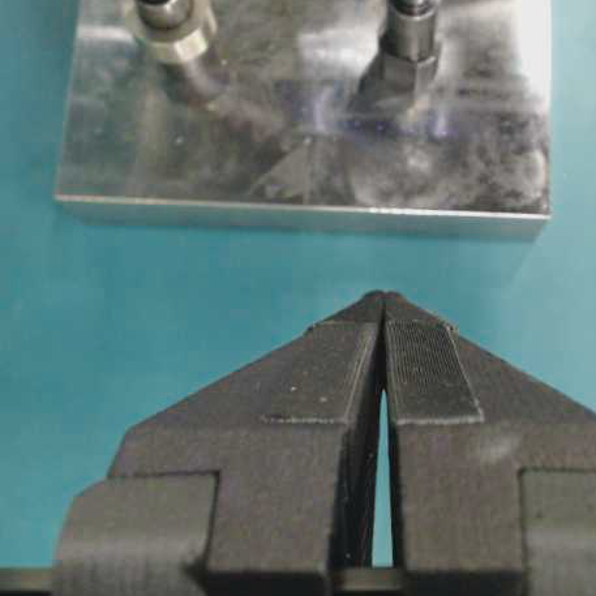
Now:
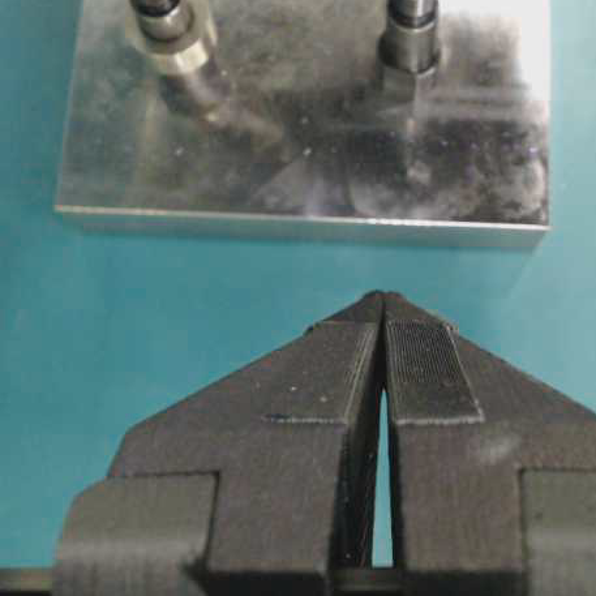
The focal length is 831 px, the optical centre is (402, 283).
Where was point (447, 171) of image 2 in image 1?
[448, 160]
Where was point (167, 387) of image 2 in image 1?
[167, 377]
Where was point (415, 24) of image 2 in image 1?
[415, 11]
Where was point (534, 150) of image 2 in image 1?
[534, 140]
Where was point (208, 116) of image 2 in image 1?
[207, 105]
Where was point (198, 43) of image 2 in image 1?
[198, 32]
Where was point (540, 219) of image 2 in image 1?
[541, 208]
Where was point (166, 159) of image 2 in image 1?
[166, 148]
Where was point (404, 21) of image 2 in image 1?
[405, 9]
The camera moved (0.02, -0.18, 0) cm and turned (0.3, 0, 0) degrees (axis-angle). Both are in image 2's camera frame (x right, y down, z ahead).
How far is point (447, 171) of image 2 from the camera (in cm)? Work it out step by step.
In image 1: (448, 160)
Lens distortion: small
Corrected for the turn = (448, 160) rotated by (-0.3, 0, 0) degrees = (448, 164)
Disparity in y = 164 - 171 = -7 px, too small to triangulate
Depth by eye ~ 24.5 cm
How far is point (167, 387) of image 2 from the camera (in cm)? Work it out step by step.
In image 1: (167, 377)
Lens distortion: small
Corrected for the turn = (167, 377) rotated by (-0.3, 0, 0) degrees = (167, 381)
Disparity in y = 381 - 387 = -6 px, too small to triangulate
Depth by eye ~ 25.0 cm
